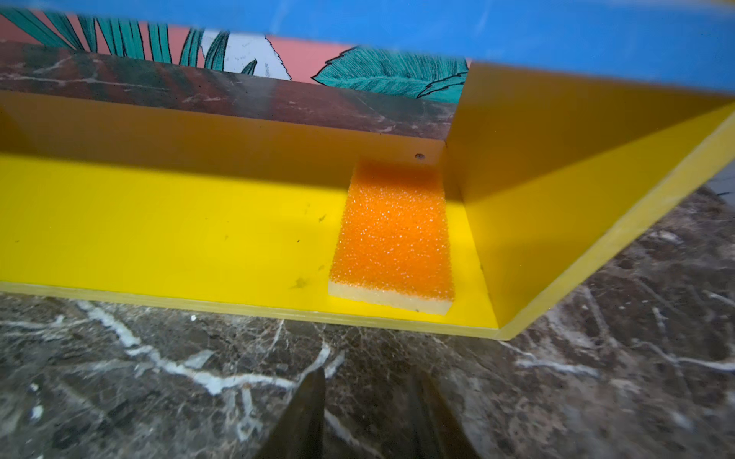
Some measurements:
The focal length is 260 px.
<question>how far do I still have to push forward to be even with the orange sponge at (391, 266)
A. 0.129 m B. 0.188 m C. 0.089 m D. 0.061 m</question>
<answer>D</answer>
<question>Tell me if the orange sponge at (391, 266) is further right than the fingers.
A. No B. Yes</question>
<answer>B</answer>
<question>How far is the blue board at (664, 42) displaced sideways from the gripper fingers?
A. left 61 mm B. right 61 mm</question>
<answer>B</answer>
